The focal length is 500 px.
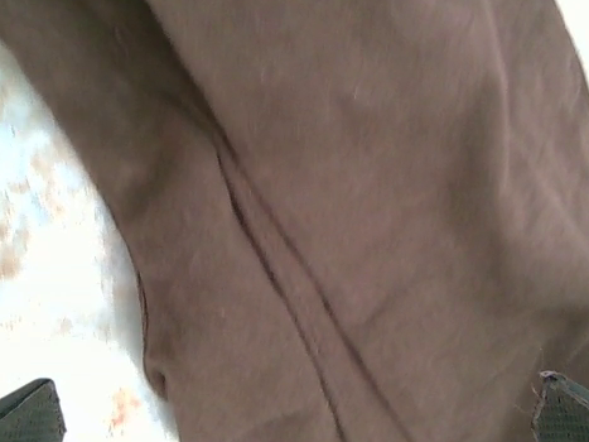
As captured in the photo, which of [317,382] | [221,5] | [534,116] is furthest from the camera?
[534,116]

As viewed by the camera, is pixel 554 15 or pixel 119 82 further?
pixel 554 15

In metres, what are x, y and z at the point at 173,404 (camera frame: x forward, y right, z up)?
(0.158, -0.039, -0.060)

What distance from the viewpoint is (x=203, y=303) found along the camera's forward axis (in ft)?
0.514

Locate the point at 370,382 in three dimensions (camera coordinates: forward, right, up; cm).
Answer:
(21.3, 3.3, -7.0)

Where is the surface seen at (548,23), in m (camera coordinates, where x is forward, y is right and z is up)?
(0.271, 0.138, 0.108)

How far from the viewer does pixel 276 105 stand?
156mm

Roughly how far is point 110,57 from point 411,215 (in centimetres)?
12.6

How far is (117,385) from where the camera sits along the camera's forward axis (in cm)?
16.2

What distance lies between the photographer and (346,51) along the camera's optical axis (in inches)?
6.16

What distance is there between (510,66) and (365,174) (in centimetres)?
12.3

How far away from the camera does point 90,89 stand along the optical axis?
0.482 ft

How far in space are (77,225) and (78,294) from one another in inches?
0.87

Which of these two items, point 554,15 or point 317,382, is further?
point 554,15

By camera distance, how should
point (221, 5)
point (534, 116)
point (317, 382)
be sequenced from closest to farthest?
point (221, 5) → point (317, 382) → point (534, 116)

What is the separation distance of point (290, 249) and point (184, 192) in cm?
4.7

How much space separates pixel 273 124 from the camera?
159mm

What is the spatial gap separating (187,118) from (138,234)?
39mm

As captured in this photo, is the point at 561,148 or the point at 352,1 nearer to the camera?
the point at 352,1

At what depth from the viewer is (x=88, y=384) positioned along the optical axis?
157 mm

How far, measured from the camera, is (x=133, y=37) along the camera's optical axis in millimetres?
148

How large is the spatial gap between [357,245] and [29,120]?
12.0 cm

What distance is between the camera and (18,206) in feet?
0.477
